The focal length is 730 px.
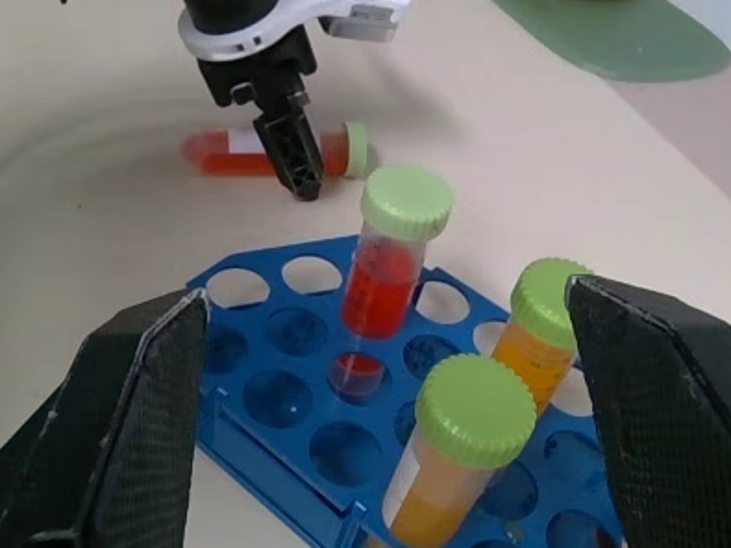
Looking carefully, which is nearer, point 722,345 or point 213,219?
point 722,345

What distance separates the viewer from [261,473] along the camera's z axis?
0.292 meters

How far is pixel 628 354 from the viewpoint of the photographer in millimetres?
87

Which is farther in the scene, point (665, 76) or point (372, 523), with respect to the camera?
point (665, 76)

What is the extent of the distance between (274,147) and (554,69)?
313 millimetres

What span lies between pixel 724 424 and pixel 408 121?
46.5 centimetres

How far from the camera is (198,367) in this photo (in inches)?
3.76

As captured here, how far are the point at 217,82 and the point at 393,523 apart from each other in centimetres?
24.4

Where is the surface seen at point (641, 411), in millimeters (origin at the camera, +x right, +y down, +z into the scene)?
(30, 15, 83)

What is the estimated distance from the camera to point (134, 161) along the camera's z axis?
426 mm

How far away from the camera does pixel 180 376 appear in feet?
0.284

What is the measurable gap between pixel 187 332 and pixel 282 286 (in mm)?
242

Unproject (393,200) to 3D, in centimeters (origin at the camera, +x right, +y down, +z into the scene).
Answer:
(1.1, -2.8, 27.6)

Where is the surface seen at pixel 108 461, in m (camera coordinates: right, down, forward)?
(-0.022, 0.016, 0.063)

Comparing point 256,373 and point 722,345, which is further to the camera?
point 256,373

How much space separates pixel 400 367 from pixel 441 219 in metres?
0.072

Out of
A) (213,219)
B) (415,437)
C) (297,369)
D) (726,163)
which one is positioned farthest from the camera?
(726,163)

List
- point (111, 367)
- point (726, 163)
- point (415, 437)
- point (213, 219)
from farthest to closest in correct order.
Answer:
point (726, 163)
point (213, 219)
point (415, 437)
point (111, 367)

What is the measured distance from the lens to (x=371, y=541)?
0.903 ft

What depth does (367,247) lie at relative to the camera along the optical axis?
11.58 inches

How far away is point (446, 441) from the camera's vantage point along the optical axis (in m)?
0.214

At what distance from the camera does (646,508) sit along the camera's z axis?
8.2cm

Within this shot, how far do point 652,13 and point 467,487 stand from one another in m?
0.659
